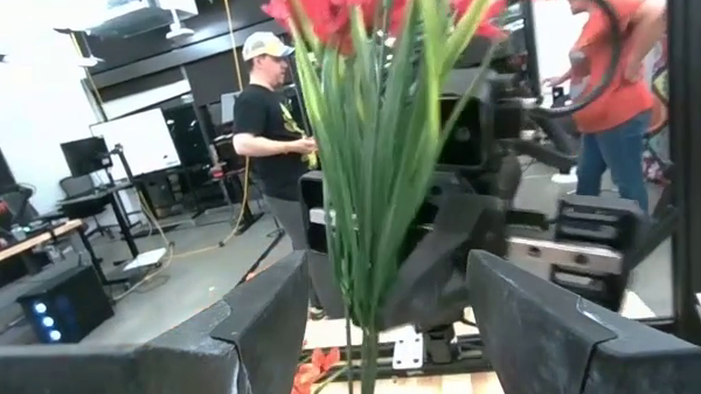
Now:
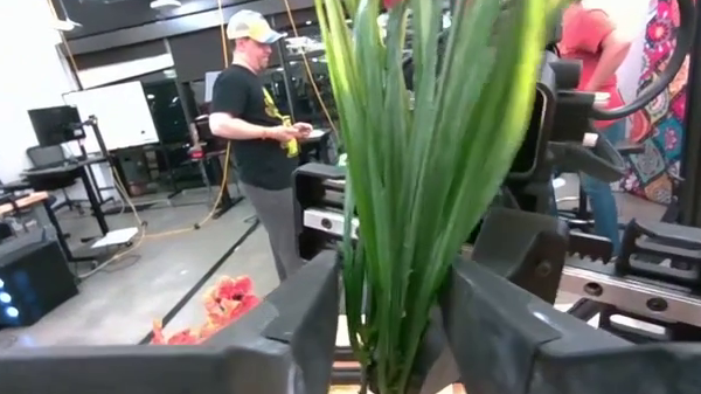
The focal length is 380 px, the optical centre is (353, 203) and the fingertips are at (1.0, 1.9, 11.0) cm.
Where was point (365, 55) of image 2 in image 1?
[329, 94]
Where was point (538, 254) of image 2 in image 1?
[482, 226]
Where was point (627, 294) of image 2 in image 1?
[559, 253]
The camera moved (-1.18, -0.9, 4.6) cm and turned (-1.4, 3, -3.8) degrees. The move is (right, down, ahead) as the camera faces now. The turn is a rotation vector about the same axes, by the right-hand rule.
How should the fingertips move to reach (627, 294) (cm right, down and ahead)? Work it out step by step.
In image 1: (559, 253)
Lens distortion: small
Corrected for the turn = (559, 253) rotated by (1.4, -3, 3.8) degrees = (530, 255)
Shift in x = 530 - 627 = -97 px
Pixels from centre = 530 - 353 = 177 px
Depth = (focal length * move right - pixels from centre * move ahead) / shift = (380 * (-1.18) - 177 * 4.6) / (-97) = (-448.4 - 814.2) / (-97) = -1262.6 / (-97) = 13.0 cm
Right of the camera = (x - centre x) * depth / focal length = (627 - 353) * 13.0 / 380 = 9.4 cm
Down from the camera = (y - centre y) * depth / focal length = (294 - 203) * 13.0 / 380 = 3.1 cm
From the fingertips = (right, down, depth) - fingertips = (9.4, 3.1, 13.0) - (1.0, 1.9, 11.0) = (8.4, 1.2, 2.0) cm
Between the fingers? no
